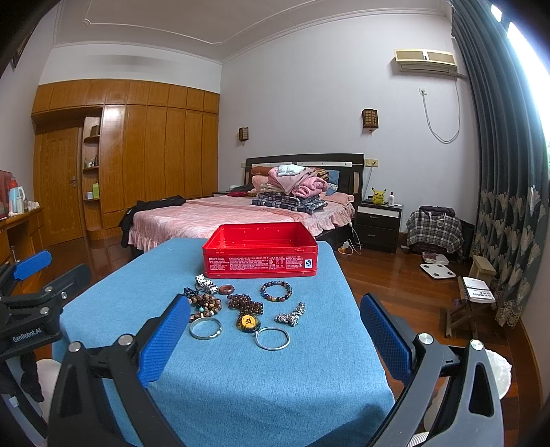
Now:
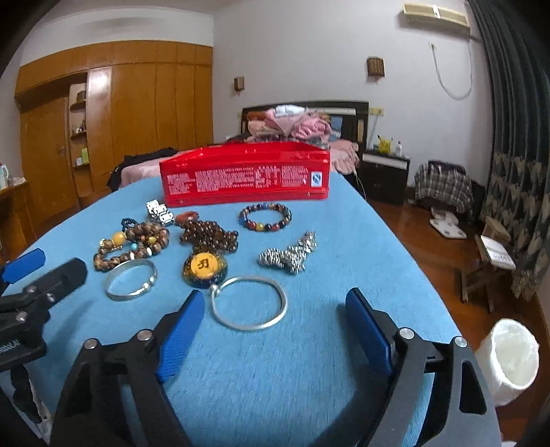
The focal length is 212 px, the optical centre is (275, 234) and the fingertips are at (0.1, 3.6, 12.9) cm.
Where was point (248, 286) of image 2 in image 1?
[271, 331]
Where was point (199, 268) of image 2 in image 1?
[246, 323]
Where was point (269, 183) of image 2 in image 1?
[278, 266]
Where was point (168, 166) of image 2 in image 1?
[210, 251]
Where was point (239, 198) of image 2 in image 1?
[257, 275]
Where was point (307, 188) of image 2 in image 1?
[302, 269]
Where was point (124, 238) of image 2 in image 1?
[190, 302]
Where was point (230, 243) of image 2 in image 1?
[259, 309]
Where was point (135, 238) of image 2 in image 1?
[199, 303]
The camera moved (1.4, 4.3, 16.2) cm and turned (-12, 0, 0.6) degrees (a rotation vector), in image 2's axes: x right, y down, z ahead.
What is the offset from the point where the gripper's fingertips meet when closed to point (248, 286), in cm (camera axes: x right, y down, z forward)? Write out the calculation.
Match in image 1: (271, 331)
Lens distortion: small
Without the rotation = (271, 331) rotated by (12, 0, -0.6) degrees = (272, 281)
Shift in x = 272 − 248 = 24 px
Pixels from centre = 272 − 275 = -3 px
Depth = (focal length × move right − pixels from centre × move ahead) / shift = (212 × 1.4 − (-3) × 16.2) / 24 = (296.8 − (-48.6)) / 24 = 345.4 / 24 = 14.4 cm
Right of the camera = (x − centre x) × depth / focal length = (248 − 275) × 14.4 / 212 = -1.8 cm
Down from the camera = (y − centre y) × depth / focal length = (286 − 234) × 14.4 / 212 = 3.5 cm
Offset = (right, down, depth) − fingertips = (-1.8, 3.5, 14.4) − (0.1, 3.6, 12.9) = (-1.9, -0.1, 1.5) cm
If I closed now, would that point be between the fingertips? maybe
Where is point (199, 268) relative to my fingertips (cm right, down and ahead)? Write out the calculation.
Match in image 1: (246, 323)
Lens distortion: small
Without the rotation = (246, 323) rotated by (12, 0, -0.6) degrees = (248, 275)
Shift in x = 248 − 199 = 49 px
Pixels from centre = 248 − 275 = -27 px
Depth = (focal length × move right − pixels from centre × move ahead) / shift = (212 × 1.4 − (-27) × 16.2) / 49 = (296.8 − (-437.4)) / 49 = 734.2 / 49 = 15.0 cm
Right of the camera ≈ -5.7 cm
Down from the camera ≈ 2.5 cm
Offset = (right, down, depth) − fingertips = (-5.7, 2.5, 15.0) − (0.1, 3.6, 12.9) = (-5.8, -1.1, 2.1) cm
If I closed now, would that point be between the fingertips? no
